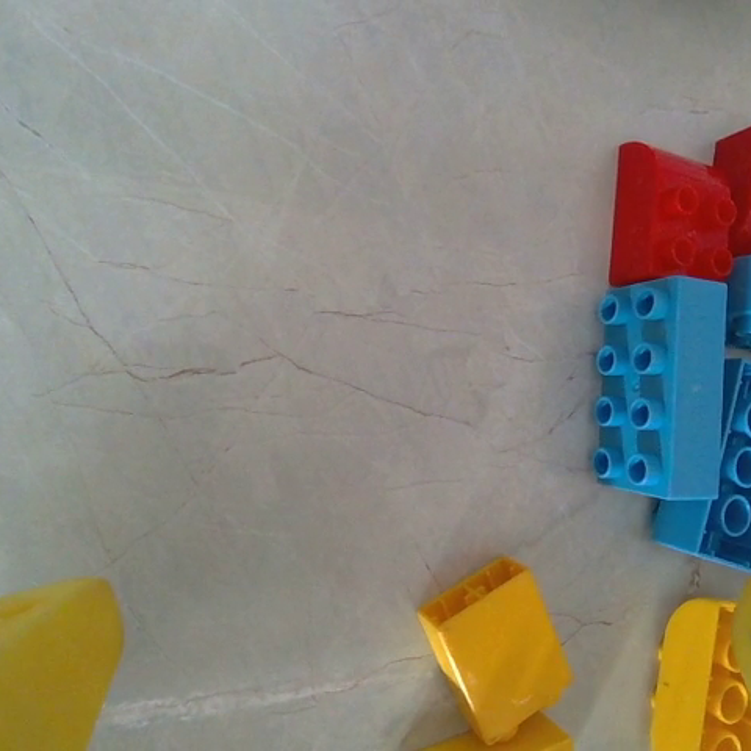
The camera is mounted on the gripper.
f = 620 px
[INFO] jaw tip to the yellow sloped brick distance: 8.5 centimetres
